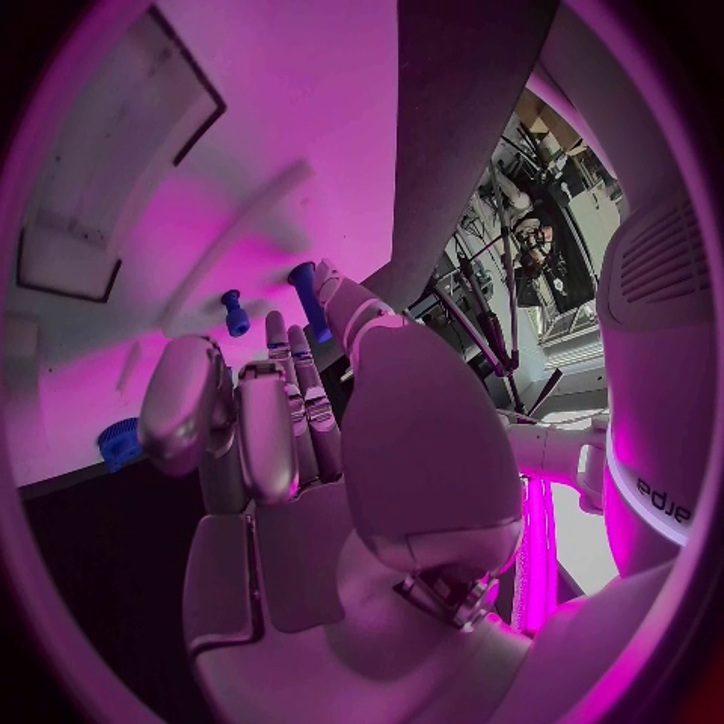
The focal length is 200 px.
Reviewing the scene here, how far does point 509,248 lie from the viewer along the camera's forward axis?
0.47 m

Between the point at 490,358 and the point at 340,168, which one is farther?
the point at 490,358

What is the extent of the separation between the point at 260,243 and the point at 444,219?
0.22 metres

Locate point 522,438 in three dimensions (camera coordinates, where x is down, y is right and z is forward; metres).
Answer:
(0.129, 0.351, 0.330)

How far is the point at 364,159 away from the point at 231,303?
0.10 metres

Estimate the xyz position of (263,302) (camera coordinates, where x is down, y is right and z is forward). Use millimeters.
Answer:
(-34, -66, 134)

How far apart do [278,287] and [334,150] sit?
82 mm

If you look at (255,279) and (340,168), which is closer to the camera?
(340,168)

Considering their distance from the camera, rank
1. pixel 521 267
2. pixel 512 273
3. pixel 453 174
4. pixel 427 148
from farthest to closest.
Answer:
pixel 521 267 → pixel 512 273 → pixel 453 174 → pixel 427 148

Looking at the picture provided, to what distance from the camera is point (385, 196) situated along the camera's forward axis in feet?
0.41

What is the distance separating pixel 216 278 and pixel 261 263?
2.6cm

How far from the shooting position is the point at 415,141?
94 millimetres

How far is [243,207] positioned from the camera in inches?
2.80

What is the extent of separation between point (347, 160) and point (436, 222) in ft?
0.57

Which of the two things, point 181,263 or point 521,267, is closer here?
point 181,263

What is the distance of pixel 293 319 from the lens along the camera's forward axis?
19.3 cm

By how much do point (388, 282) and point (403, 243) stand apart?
9.1 cm

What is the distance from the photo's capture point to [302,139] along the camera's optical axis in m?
0.06

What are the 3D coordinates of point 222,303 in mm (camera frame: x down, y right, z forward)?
(-28, -81, 106)

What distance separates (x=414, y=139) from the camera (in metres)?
0.09

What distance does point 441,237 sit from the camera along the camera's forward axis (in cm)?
26.4

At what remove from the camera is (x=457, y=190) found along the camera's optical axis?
0.17 metres

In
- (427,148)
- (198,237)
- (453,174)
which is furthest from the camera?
(453,174)
